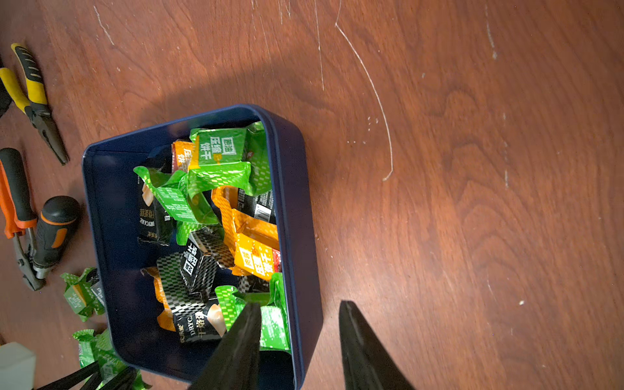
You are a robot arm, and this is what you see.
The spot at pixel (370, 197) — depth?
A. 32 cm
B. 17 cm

B

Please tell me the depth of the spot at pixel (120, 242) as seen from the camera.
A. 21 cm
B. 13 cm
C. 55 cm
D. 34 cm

A

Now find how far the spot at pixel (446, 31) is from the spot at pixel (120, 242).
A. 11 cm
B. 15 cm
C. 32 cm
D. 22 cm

C

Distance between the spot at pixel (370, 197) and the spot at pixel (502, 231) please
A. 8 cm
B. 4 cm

A

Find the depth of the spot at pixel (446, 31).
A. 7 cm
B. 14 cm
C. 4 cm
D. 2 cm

B

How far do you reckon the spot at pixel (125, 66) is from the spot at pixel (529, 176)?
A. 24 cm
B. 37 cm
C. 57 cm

B

